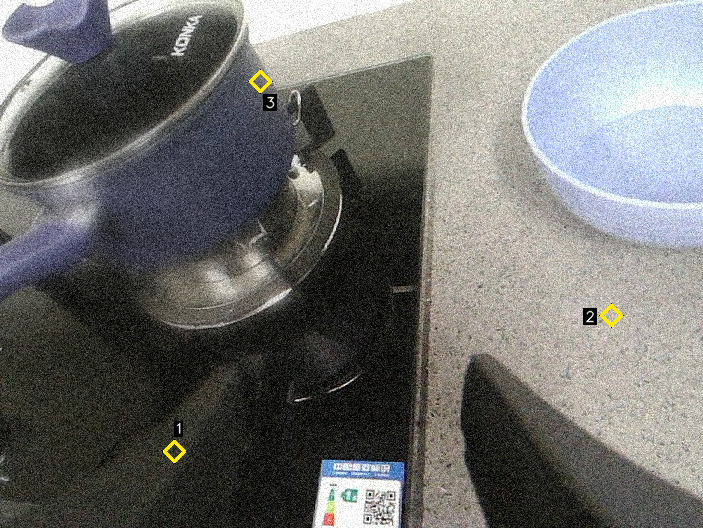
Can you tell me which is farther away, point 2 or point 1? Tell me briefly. Between point 2 and point 1, the greater distance from the camera belongs to point 2.
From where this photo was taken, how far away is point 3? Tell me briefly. The camera is separated from point 3 by 309 mm.
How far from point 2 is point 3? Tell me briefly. The straight-line distance between point 3 and point 2 is 231 mm.
